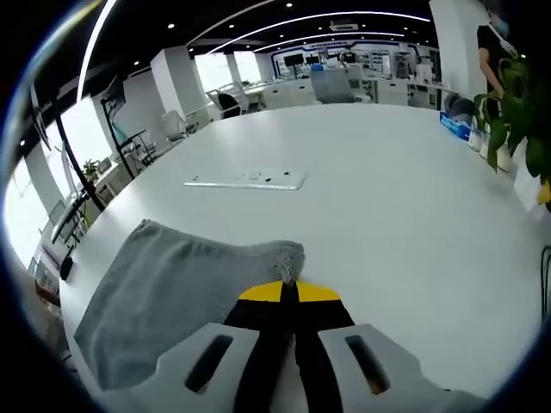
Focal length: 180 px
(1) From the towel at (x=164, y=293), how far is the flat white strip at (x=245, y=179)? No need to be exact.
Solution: 9 inches.
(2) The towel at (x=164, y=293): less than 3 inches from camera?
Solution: No.
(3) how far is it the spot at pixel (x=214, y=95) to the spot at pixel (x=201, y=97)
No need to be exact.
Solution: 89 inches.
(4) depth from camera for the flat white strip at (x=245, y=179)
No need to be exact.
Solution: 13 inches.
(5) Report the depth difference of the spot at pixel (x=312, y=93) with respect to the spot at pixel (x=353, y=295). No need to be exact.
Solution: 73 inches.
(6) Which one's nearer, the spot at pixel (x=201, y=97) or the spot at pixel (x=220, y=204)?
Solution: The spot at pixel (x=220, y=204).
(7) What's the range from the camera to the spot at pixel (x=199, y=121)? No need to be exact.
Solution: 131 inches.
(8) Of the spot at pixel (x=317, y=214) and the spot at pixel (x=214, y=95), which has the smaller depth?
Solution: The spot at pixel (x=317, y=214).
